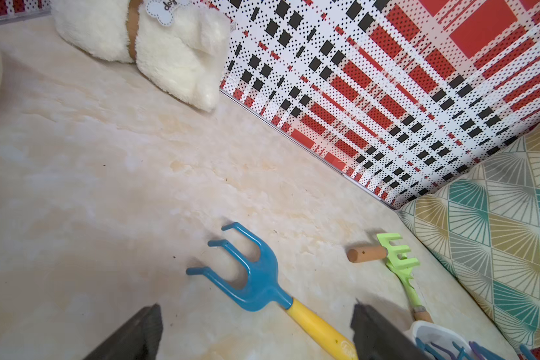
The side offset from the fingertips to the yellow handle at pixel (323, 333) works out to 74 millimetres to the right.
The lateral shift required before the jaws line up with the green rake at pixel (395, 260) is 264 millimetres to the right.
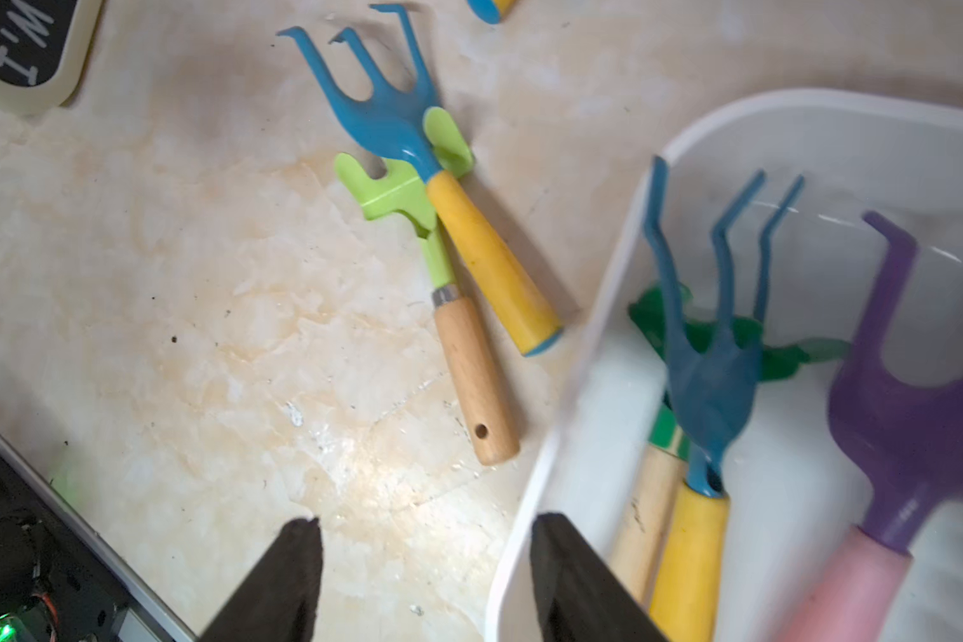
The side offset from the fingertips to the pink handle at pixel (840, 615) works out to 156 millimetres to the right.
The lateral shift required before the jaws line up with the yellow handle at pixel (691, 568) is 104 millimetres to the right.
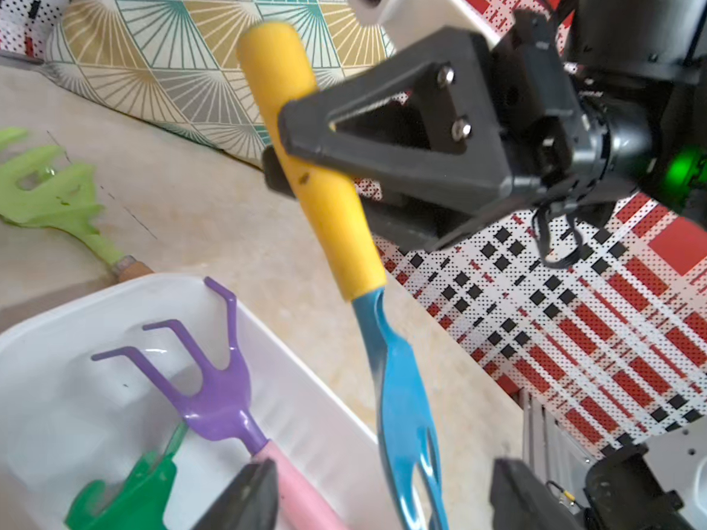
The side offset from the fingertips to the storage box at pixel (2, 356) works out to 169 millimetres to the left.
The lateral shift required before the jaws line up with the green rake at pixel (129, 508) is 132 millimetres to the left.
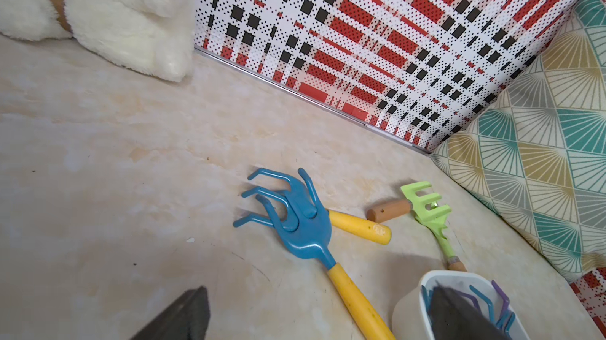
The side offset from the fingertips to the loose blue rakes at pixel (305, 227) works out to 15 millimetres to the left.
